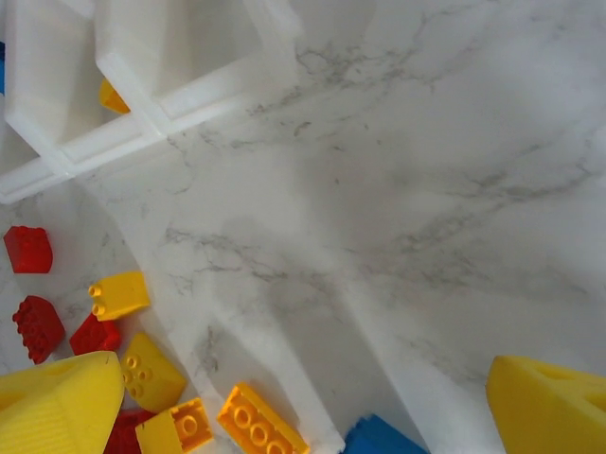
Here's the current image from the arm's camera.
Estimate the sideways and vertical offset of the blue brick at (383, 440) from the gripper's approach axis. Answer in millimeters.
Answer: Go 43 millimetres to the right and 116 millimetres down.
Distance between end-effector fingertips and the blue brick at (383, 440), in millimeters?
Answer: Close to 140 millimetres.
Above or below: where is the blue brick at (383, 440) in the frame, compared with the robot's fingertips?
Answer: In the frame, the blue brick at (383, 440) is below the robot's fingertips.
